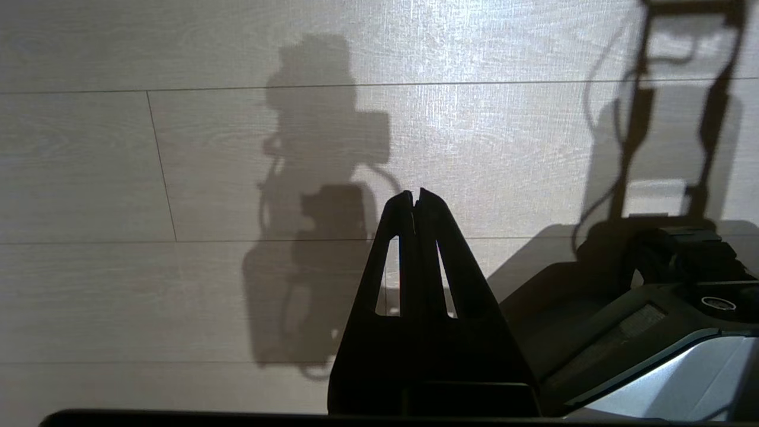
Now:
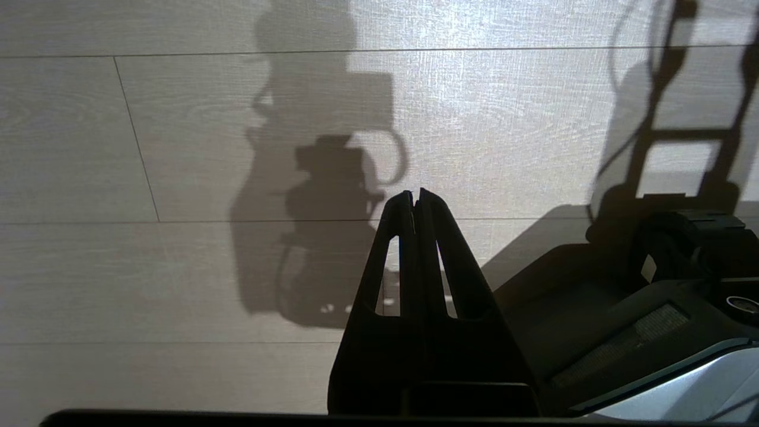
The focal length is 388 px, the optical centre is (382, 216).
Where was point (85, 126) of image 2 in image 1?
[116, 152]
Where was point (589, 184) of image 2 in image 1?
[577, 204]
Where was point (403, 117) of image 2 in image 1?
[404, 143]
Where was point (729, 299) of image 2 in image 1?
[704, 299]
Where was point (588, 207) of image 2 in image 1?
[578, 227]
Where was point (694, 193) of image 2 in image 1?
[676, 213]
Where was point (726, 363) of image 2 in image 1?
[701, 352]
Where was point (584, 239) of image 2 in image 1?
[575, 258]
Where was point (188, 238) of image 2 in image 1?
[202, 256]
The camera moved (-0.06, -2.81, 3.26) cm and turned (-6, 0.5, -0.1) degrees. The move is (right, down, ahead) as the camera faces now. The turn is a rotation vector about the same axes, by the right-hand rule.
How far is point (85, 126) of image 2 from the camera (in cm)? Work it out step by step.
In image 1: (116, 152)
Lens distortion: small
With the camera's turn undone = (116, 152) rotated by (6, -0.5, 0.1) degrees = (105, 108)
Disparity in x = 105 - 85 = 20 px
Pixels from centre = 105 - 382 = -277 px
Depth = (focal length * move right - pixels from centre * move ahead) / disparity = (388 * (-0.06) - (-277) * 3.26) / 20 = (-23.28 - (-903.02)) / 20 = 879.74 / 20 = 44.0 cm
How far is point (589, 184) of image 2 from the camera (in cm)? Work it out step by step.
In image 1: (577, 204)
Lens distortion: small
With the camera's turn undone = (577, 204) rotated by (6, -0.5, 0.1) degrees = (575, 164)
Disparity in y = 164 - 184 = -20 px
Pixels from centre = 164 - 216 = -52 px
Depth = (focal length * move down - pixels from centre * move ahead) / disparity = (388 * (-2.81) - (-52) * 3.26) / (-20) = (-1090.28 - (-169.52)) / (-20) = -920.76 / (-20) = 46.0 cm
